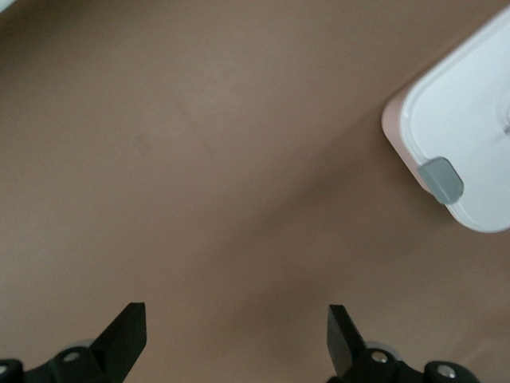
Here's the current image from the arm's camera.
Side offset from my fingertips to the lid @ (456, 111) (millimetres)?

right: 246 millimetres

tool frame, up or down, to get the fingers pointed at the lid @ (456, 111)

up

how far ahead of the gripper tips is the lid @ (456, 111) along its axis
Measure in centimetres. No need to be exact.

about 21 centimetres

